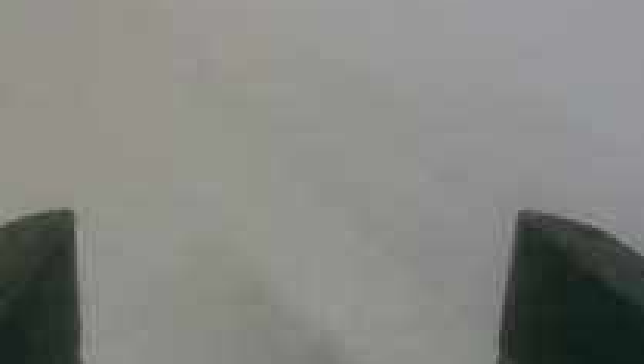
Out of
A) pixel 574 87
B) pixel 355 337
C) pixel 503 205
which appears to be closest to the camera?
pixel 355 337

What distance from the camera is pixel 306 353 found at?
0.520ft

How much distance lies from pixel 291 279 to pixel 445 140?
6.0 cm

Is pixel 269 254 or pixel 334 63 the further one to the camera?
pixel 334 63

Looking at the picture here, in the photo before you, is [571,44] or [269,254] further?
[571,44]

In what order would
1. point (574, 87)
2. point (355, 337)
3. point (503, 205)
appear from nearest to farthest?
point (355, 337)
point (503, 205)
point (574, 87)

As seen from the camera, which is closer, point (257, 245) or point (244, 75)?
point (257, 245)

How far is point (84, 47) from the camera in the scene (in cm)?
20.4

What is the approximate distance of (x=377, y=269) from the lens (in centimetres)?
17.1

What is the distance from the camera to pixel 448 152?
0.190 m

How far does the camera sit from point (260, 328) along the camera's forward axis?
161 mm

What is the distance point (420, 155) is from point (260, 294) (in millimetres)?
59

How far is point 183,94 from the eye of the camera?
196 mm

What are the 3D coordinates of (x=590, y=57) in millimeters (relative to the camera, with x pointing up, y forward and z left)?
(37, 211, -78)

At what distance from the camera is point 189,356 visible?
0.513 ft

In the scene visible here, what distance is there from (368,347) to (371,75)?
0.083m

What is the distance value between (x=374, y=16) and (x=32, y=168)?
0.374 ft

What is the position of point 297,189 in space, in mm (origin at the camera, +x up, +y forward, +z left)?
(-2, 181, 7)

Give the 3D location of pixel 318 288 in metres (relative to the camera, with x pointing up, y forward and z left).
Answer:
(-0.027, 0.167, 0.001)

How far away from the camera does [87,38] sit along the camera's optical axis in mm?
206

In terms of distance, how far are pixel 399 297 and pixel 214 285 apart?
0.046 m

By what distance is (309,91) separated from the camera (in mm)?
199

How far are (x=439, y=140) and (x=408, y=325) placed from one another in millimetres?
55
